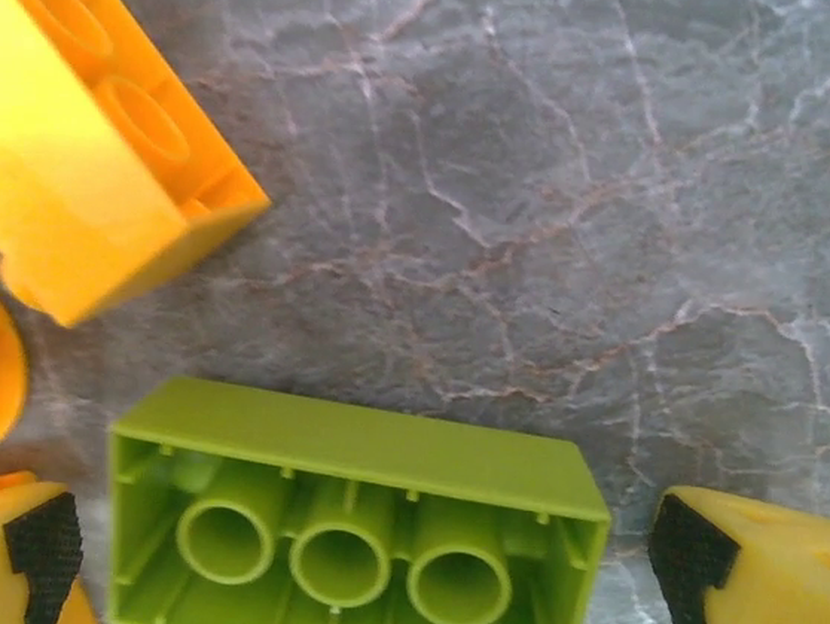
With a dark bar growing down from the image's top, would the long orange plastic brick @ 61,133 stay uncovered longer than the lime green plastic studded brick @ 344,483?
no
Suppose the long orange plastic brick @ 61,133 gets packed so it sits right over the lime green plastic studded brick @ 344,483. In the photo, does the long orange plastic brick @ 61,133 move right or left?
right
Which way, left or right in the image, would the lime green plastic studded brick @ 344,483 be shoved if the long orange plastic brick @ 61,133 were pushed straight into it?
right
